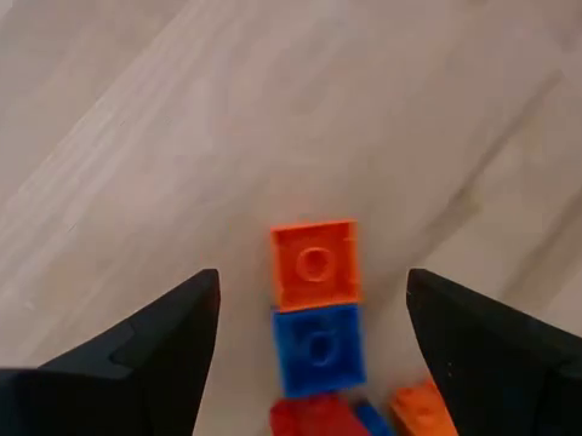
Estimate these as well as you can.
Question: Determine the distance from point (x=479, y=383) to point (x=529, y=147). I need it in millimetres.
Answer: 163 millimetres.

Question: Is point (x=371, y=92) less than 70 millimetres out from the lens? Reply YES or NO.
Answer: NO.

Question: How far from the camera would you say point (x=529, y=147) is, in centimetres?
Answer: 19.9 centimetres.

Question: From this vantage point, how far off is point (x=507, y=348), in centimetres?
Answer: 6.7 centimetres.

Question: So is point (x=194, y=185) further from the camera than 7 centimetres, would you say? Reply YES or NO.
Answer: YES.

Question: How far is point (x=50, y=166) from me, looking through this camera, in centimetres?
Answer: 15.7 centimetres.

